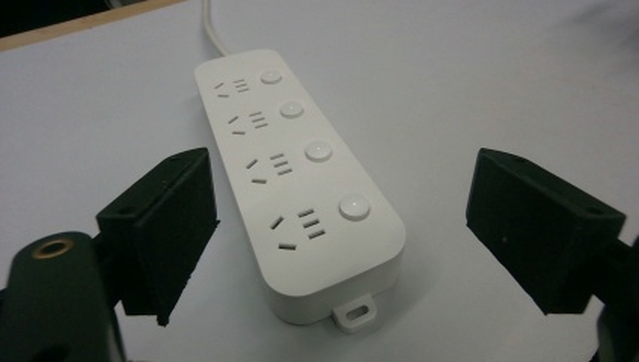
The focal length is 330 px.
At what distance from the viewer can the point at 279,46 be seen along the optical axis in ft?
1.112

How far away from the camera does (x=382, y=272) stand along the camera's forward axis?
0.472 feet

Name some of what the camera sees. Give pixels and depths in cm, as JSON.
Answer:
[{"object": "power strip", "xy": [297, 177], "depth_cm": 17.1}]

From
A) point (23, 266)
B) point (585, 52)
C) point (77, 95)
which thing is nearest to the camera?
point (23, 266)

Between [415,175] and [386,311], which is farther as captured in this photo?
[415,175]

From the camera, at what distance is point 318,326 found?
0.152 meters

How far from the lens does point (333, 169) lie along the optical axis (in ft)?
0.570

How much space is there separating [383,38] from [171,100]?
0.723ft

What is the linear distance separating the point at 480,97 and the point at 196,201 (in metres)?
0.255

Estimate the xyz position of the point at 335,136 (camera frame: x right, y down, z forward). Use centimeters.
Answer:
(0.9, -2.6, 19.0)

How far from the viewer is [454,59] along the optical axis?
0.311m

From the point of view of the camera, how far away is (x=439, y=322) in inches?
5.94

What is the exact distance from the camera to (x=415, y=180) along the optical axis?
0.210 metres

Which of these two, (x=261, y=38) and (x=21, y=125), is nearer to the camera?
(x=21, y=125)

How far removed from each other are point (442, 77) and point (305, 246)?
22.2 centimetres

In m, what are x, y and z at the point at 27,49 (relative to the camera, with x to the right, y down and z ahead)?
(-0.312, -0.141, 0.348)

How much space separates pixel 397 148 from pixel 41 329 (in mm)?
211

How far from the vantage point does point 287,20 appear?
0.381 metres
